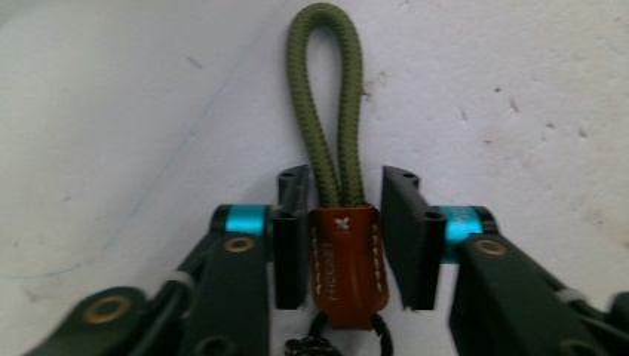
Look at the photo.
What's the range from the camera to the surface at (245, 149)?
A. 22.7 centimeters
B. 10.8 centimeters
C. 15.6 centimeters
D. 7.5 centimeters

B

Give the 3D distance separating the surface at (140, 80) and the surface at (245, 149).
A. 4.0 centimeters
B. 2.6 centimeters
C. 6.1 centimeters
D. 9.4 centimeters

A

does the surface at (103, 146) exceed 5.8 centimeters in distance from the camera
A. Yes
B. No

A

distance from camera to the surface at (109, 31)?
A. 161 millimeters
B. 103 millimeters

B

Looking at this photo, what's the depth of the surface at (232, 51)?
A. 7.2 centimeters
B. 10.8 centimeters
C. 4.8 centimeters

B

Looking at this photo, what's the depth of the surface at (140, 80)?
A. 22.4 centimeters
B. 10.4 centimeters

B

